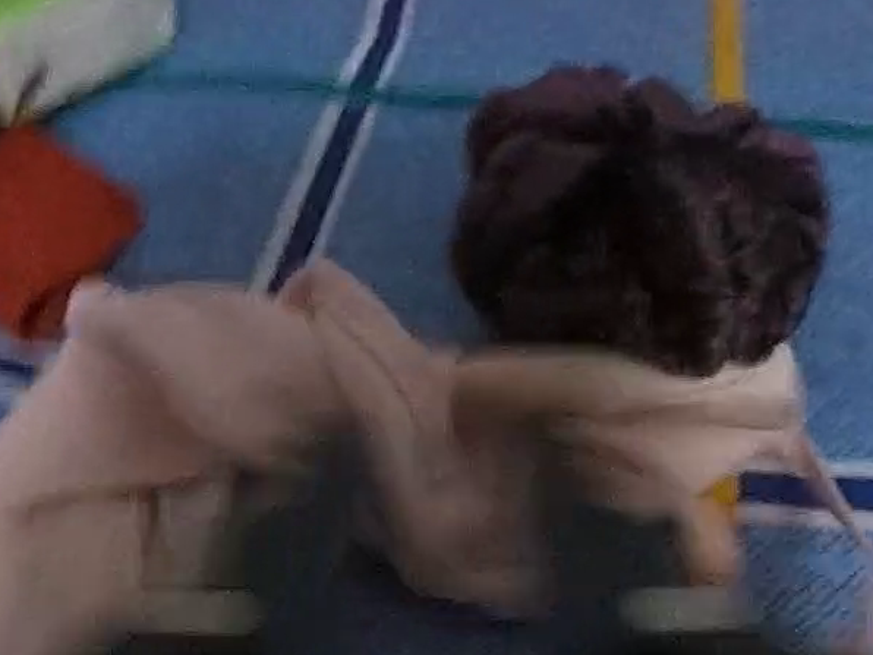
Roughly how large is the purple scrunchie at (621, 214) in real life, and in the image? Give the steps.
True span: about 5.7 cm
Edge pixels: (467, 188), (822, 253)
Span in the image = sqrt((822 - 467)^2 + (253 - 188)^2) = 361 px
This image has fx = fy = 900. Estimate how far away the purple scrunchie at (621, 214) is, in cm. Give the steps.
Depth = focal length * true span / span in the image = 900 * 5.7 / 361 = 14.2 cm
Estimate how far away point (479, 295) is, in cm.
14.4
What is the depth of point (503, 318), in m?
0.140
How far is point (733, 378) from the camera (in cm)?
12.5
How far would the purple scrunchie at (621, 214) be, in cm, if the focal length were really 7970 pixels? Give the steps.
Depth = focal length * true span / span in the image = 7970 * 5.7 / 361 = 125.8 cm
